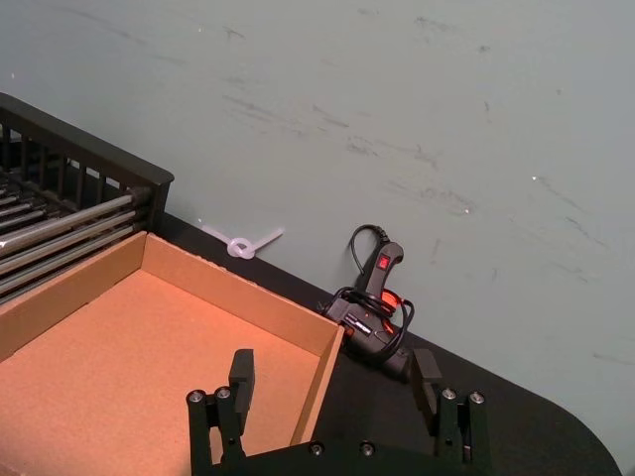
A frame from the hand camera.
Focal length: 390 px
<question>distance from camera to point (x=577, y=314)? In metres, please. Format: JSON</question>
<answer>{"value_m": 0.370}</answer>
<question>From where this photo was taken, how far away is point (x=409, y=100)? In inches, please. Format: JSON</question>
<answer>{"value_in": 13.5}</answer>
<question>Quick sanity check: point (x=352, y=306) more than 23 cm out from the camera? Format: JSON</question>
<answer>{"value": true}</answer>
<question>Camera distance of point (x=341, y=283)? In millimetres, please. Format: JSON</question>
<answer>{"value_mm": 429}</answer>
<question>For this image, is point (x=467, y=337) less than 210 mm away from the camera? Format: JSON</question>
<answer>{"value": false}</answer>
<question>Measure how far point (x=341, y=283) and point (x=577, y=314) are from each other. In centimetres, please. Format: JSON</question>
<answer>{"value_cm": 23.2}</answer>
